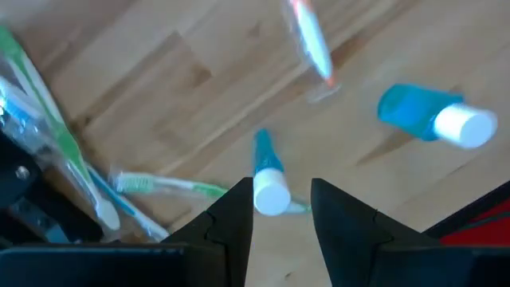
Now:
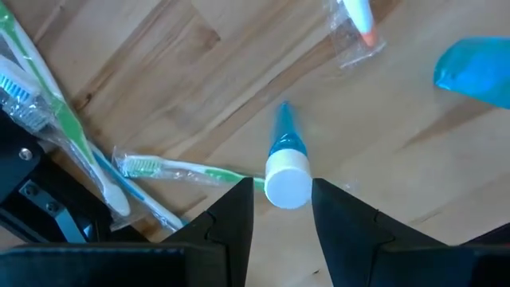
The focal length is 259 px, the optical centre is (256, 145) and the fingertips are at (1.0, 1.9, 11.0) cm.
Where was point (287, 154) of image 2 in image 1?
[270, 172]
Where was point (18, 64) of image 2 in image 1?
[23, 90]
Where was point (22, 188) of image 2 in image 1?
[15, 205]
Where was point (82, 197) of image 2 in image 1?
[73, 213]
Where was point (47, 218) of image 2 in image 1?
[36, 233]
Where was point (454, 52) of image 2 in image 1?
[392, 93]
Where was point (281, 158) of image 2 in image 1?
[267, 175]
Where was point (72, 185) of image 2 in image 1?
[64, 201]
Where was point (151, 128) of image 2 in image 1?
[144, 149]
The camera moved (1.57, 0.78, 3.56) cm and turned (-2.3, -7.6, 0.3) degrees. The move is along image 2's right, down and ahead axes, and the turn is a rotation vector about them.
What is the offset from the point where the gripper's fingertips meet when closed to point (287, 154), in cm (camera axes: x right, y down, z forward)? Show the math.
Match in image 1: (270, 172)
Lens distortion: small
Without the rotation = (270, 172) rotated by (2.3, 7.6, -0.3) degrees = (305, 162)
Shift in x = 305 - 287 = 18 px
Pixels from centre = 305 - 256 = 49 px
Depth = (focal length * move right - pixels from centre * move ahead) / shift = (259 * 1.57 - 49 * 3.56) / 18 = (406.63 - 174.44) / 18 = 232.19 / 18 = 12.9 cm
Right of the camera = (x - centre x) * depth / focal length = (287 - 256) * 12.9 / 259 = 1.5 cm
Down from the camera = (y - centre y) * depth / focal length = (154 - 145) * 12.9 / 259 = 0.4 cm
From the fingertips = (right, down, depth) - fingertips = (1.5, 0.4, 12.9) - (1.0, 1.9, 11.0) = (0.5, -1.5, 1.9) cm
If I closed now, would that point be between the fingertips? no
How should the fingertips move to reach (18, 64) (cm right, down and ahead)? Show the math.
Match in image 1: (23, 90)
Lens distortion: small
Without the rotation = (23, 90) rotated by (2.3, 7.6, -0.3) degrees = (77, 86)
Shift in x = 77 - 18 = 59 px
Pixels from centre = 77 - 256 = -179 px
Depth = (focal length * move right - pixels from centre * move ahead) / shift = (259 * 1.57 - (-179) * 3.56) / 59 = (406.63 - (-637.24)) / 59 = 1043.87 / 59 = 17.7 cm
Right of the camera ~ -16.5 cm
Down from the camera ~ -5.6 cm
From the fingertips = (right, down, depth) - fingertips = (-16.5, -5.6, 17.7) - (1.0, 1.9, 11.0) = (-17.5, -7.5, 6.7) cm
If I closed now, would that point be between the fingertips? no
